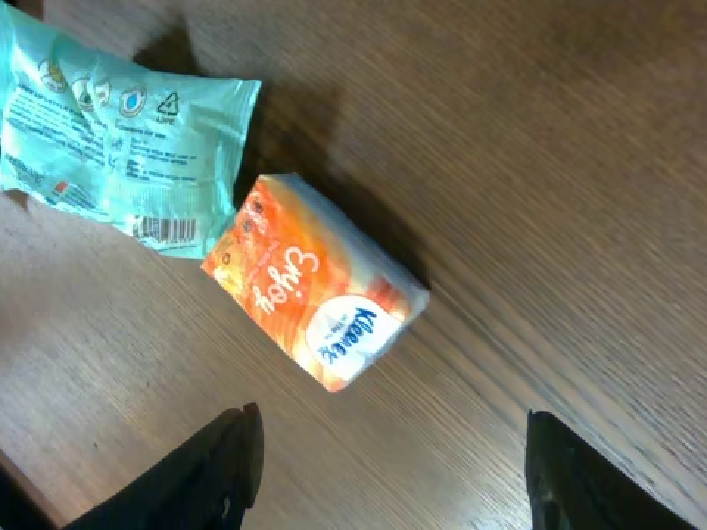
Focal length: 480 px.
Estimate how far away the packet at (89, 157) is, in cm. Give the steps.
True size ≈ 6.3 cm
Opposite edges: (73, 212), (120, 59)
Size in pixels = √((120 - 73)² + (212 - 59)²) = 160 px
Depth = focal length · true size / size in pixels = 480 · 6.3 / 160 = 18.9 cm
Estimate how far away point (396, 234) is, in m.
0.188
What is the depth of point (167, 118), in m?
0.170
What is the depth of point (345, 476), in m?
0.225
